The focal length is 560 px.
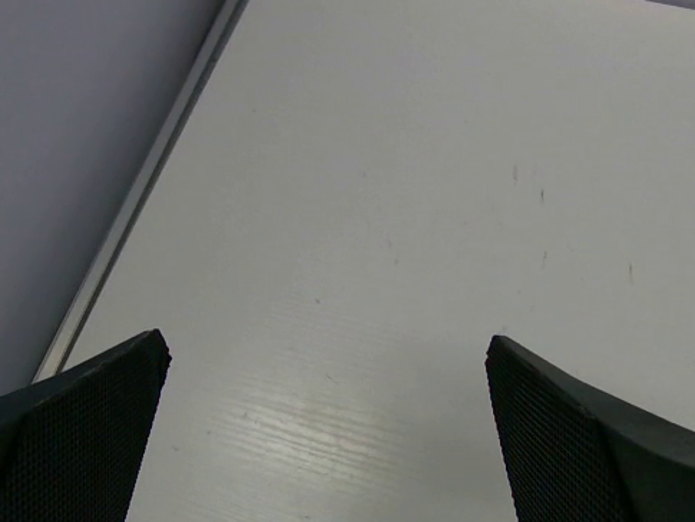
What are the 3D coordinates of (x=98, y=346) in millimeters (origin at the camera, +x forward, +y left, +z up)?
(381, 171, -58)

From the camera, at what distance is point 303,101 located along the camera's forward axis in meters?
0.48

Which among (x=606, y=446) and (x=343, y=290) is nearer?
(x=606, y=446)

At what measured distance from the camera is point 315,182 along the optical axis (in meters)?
0.45

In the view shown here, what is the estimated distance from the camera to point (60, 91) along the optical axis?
37.9 centimetres

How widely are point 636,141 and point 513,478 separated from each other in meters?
0.43

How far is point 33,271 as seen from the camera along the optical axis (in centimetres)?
38.6

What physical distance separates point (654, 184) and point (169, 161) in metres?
0.39

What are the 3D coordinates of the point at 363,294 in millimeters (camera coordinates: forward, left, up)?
(401, -11, -24)

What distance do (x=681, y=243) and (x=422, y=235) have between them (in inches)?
7.83

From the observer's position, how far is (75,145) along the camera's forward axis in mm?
405

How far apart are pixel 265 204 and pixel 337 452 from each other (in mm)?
194

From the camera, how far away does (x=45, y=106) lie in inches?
14.50

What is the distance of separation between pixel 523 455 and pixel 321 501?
249 mm

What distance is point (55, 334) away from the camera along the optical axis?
418mm

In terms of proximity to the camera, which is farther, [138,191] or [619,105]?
[619,105]

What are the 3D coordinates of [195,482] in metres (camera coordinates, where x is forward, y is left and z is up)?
(0.341, 0.094, -0.137)

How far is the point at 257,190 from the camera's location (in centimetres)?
44.2

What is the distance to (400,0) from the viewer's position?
1.799ft

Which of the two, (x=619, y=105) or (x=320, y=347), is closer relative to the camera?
(x=320, y=347)

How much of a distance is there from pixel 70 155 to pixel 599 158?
0.41 meters

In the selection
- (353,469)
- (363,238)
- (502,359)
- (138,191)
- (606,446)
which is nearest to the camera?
(606,446)

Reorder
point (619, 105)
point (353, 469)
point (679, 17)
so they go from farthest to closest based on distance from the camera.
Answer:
point (679, 17)
point (619, 105)
point (353, 469)
